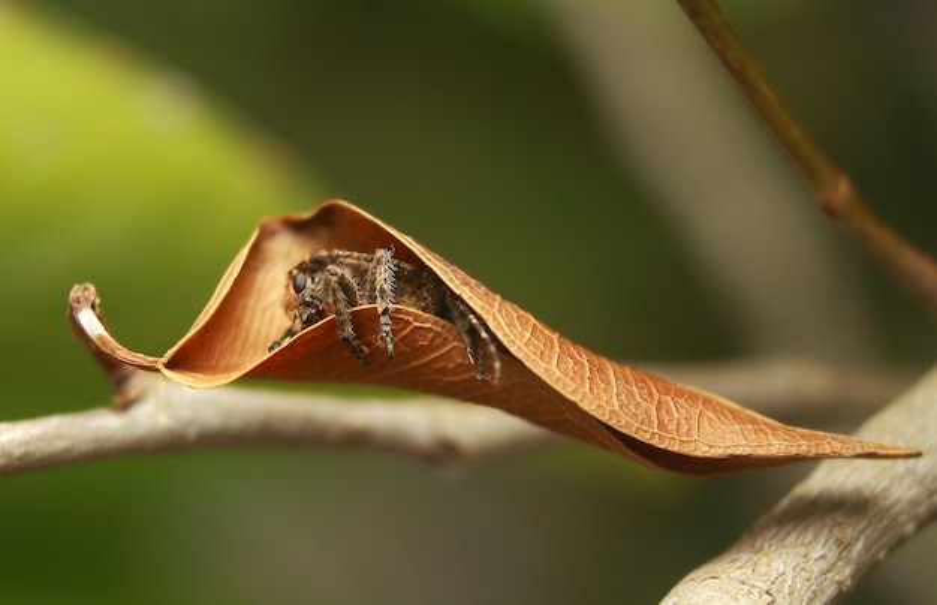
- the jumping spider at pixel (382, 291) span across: 0.6 cm
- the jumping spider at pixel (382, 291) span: 1.2 cm
